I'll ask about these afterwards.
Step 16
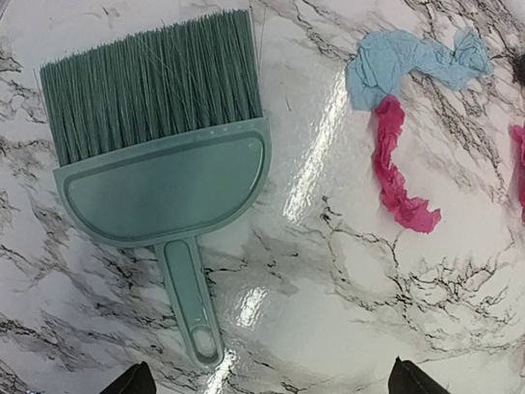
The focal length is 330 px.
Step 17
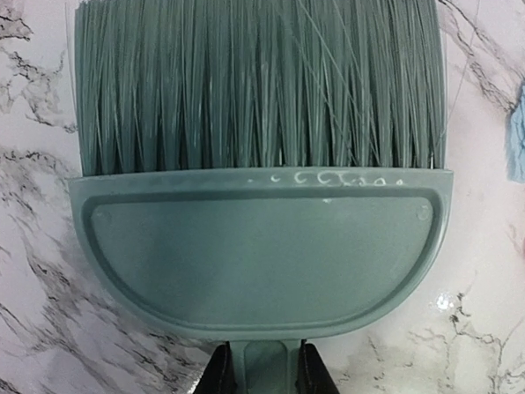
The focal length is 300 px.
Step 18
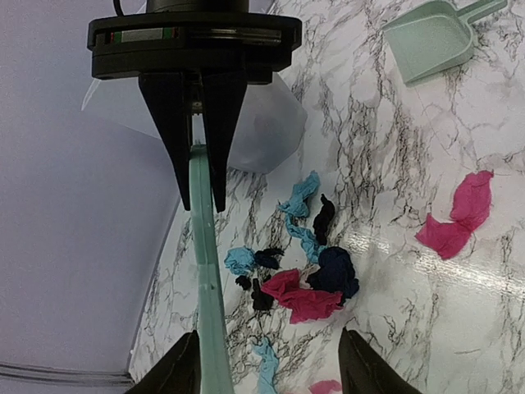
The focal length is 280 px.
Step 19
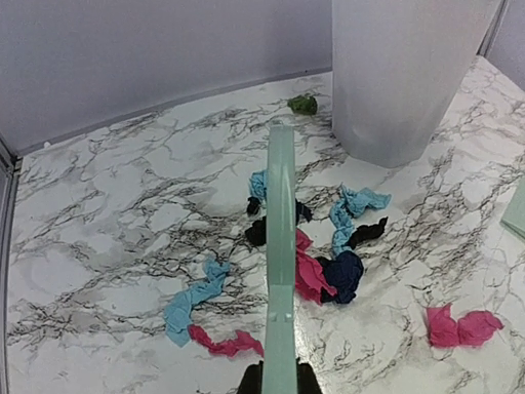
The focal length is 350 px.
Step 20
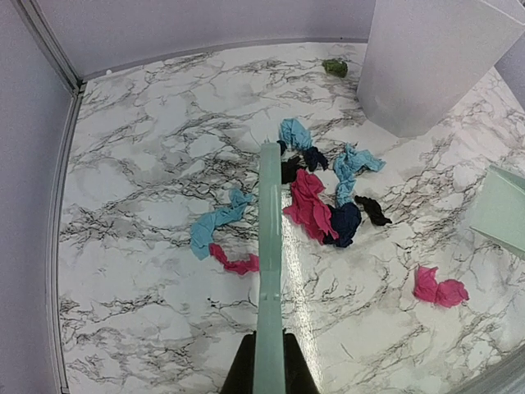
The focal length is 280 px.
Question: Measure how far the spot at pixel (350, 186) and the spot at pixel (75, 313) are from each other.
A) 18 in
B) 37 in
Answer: A)

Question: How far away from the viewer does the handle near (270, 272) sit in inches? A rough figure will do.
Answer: 4 in

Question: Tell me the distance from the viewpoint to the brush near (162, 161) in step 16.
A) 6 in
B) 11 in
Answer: A)

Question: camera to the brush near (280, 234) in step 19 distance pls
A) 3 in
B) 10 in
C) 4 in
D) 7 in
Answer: C)

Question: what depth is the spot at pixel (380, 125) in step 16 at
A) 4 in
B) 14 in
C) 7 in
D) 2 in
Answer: C)

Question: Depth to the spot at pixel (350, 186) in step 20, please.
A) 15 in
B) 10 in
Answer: A)

